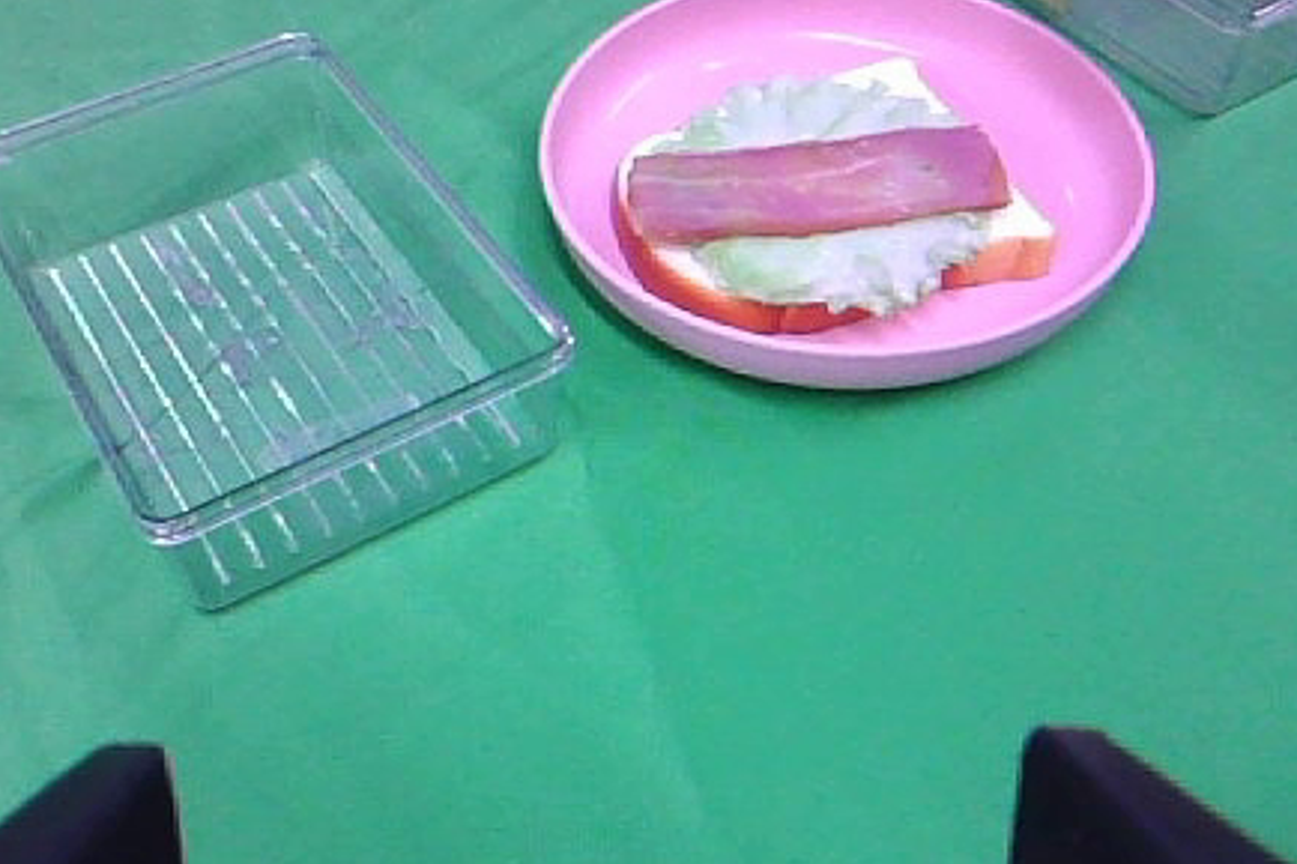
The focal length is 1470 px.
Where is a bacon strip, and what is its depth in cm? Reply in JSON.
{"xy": [823, 186], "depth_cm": 49.9}
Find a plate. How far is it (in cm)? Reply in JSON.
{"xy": [1062, 127], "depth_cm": 54.4}
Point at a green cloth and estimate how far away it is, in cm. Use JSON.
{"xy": [599, 793], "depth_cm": 39.2}
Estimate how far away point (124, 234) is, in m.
0.539
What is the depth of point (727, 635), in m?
0.423
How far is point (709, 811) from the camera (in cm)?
38.8
